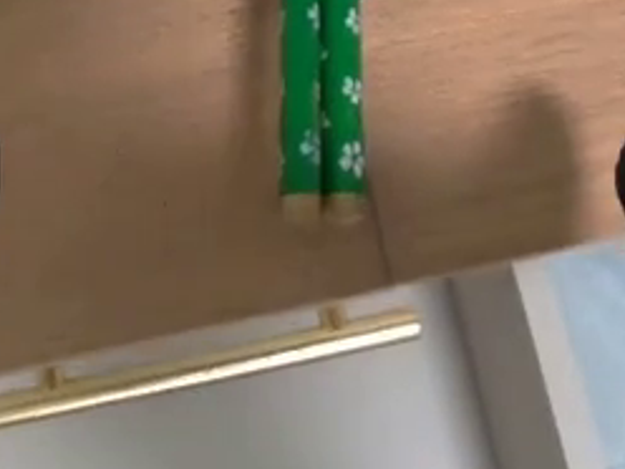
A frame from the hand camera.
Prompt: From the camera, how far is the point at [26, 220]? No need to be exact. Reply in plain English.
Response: The depth is 16 cm.

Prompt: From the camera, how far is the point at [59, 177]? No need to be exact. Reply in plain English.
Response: The depth is 16 cm.

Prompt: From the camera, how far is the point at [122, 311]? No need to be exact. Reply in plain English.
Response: The depth is 16 cm.

